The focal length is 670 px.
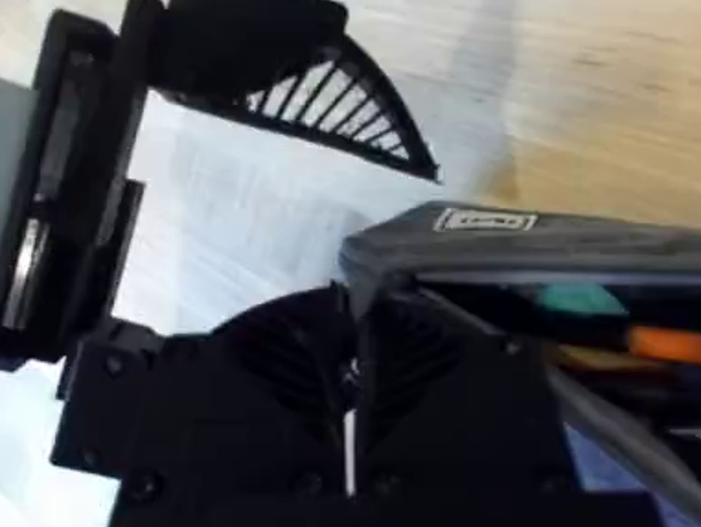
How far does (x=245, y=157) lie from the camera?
0.390 metres

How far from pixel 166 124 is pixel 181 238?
0.075 m

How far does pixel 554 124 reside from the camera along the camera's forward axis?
1.008ft

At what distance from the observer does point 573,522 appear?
101 mm

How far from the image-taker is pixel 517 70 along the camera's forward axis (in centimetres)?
31.8

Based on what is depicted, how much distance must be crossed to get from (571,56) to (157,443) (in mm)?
263

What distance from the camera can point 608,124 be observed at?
29.6 cm

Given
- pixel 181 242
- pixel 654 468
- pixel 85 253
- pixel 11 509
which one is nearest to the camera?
pixel 85 253

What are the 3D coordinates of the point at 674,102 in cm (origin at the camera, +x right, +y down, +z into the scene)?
(13.7, -6.8, 28.5)

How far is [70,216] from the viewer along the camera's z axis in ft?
0.619

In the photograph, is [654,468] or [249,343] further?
[654,468]

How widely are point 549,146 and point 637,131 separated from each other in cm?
3.7

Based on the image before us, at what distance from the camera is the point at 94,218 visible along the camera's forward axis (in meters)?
0.189

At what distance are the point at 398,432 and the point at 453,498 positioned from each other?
0.059ft

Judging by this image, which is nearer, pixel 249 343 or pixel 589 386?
pixel 249 343

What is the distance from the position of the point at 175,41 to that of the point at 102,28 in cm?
2.1

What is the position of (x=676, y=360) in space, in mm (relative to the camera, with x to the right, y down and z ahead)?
(115, 34, 240)

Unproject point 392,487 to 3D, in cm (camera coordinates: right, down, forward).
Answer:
(0.7, 3.6, 10.9)

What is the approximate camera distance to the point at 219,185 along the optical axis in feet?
1.301

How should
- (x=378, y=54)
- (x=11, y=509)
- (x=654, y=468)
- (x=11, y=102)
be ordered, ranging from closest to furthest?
(x=11, y=102), (x=654, y=468), (x=378, y=54), (x=11, y=509)

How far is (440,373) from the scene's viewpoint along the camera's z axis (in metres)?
0.138

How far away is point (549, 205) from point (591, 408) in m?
0.105

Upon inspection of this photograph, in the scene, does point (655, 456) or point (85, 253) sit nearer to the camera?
point (85, 253)
